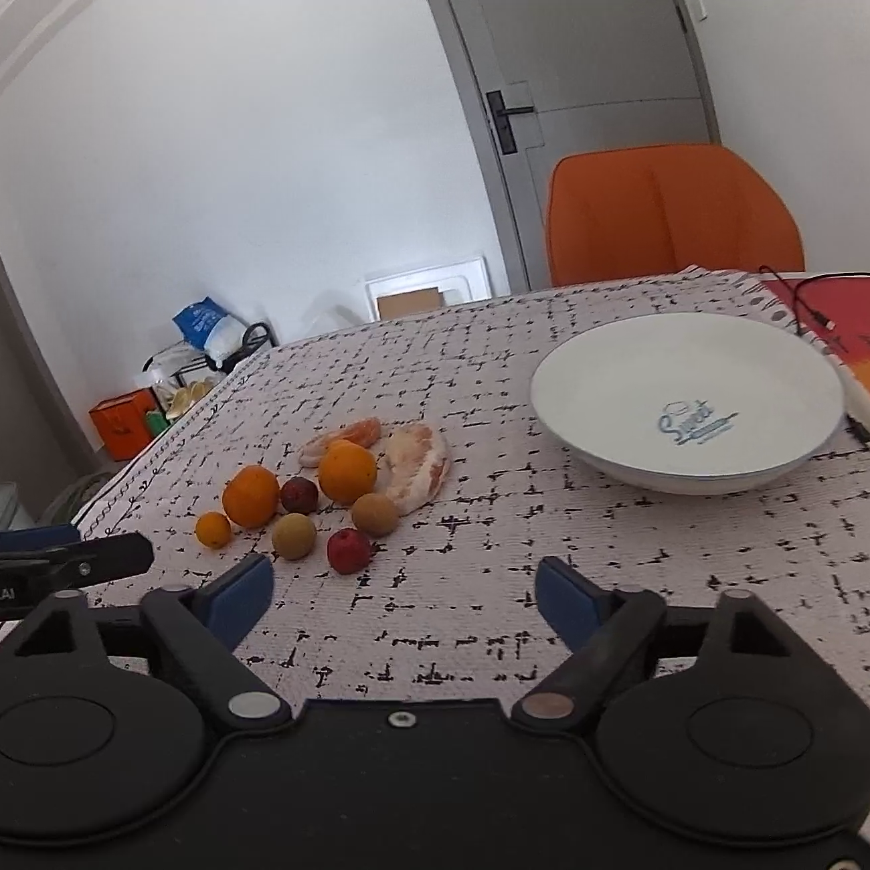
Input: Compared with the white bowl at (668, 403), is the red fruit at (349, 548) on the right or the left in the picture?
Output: left
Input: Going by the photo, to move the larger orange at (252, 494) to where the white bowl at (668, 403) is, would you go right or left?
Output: right
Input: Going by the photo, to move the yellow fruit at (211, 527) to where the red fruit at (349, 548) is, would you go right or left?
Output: right
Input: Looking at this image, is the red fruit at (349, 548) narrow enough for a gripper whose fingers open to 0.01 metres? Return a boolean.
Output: False
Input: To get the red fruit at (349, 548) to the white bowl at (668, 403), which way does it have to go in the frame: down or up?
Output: up
